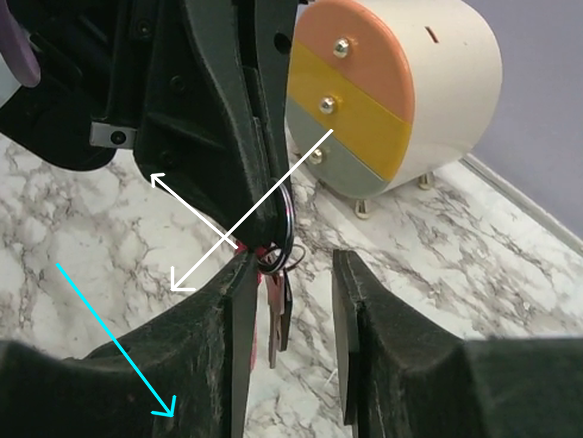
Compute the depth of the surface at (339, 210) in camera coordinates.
Around 63.1 cm.
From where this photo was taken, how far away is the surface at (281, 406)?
About 43.9 cm.
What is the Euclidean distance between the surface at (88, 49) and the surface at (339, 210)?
It comes to 42.3 cm.
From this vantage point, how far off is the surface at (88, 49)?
I'd say 25.4 cm.
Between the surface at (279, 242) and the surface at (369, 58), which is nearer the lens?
It looks like the surface at (279, 242) is nearer.
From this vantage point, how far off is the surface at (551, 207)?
Depth: 68.3 cm.
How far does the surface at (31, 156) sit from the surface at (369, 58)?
Close to 46.3 cm.
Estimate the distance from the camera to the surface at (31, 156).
The camera is 63.7 cm from the surface at (31, 156).
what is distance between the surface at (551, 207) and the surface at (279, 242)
About 66.5 cm apart.
